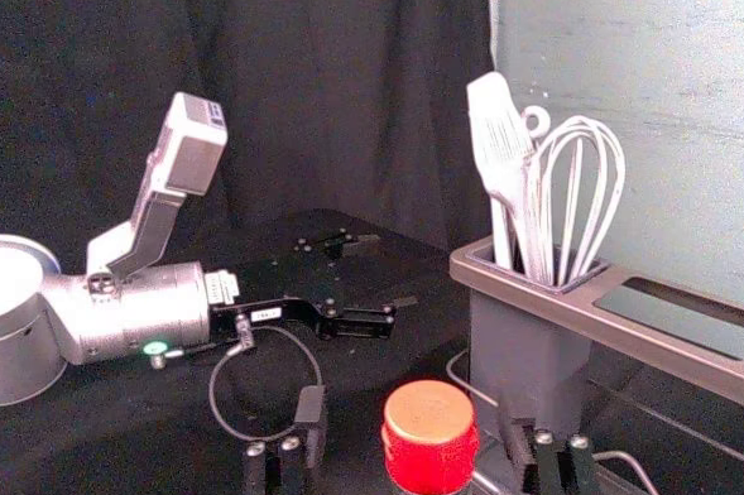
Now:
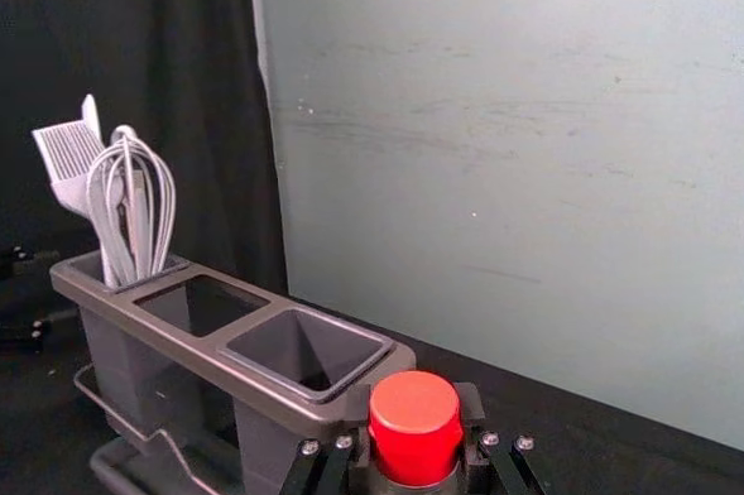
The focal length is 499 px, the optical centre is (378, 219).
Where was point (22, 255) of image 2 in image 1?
[348, 237]
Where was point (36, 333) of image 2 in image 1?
[390, 319]
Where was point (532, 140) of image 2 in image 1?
out of view
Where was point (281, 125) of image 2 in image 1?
hidden
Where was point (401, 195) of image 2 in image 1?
[652, 188]
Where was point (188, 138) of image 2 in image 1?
[415, 123]
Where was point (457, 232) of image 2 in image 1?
[727, 233]
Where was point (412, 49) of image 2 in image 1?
[690, 23]
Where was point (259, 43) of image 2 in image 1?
[491, 24]
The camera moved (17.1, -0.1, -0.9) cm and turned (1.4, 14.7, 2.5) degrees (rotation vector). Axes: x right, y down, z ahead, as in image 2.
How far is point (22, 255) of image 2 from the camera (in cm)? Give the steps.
Same point in image 1: (348, 237)
Lens distortion: small
Without the rotation = (348, 237) rotated by (-1.4, -14.7, -2.5) degrees = (216, 255)
Disparity in x = 216 - 22 = 194 px
Pixels from centre = 216 - 378 = -162 px
Depth = (focal length · move right - pixels from centre · move ahead) / disparity = (499 · 17.1 - (-162) · (-0.9)) / 194 = (8532.9 - 145.8) / 194 = 8387.1 / 194 = 43.2 cm
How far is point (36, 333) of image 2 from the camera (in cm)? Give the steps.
Same point in image 1: (390, 319)
Lens distortion: small
Without the rotation = (390, 319) rotated by (-1.4, -14.7, -2.5) degrees = (264, 337)
Disparity in x = 264 - 36 = 228 px
Pixels from centre = 264 - 378 = -114 px
Depth = (focal length · move right - pixels from centre · move ahead) / disparity = (499 · 17.1 - (-114) · (-0.9)) / 228 = (8532.9 - 102.6) / 228 = 8430.3 / 228 = 37.0 cm
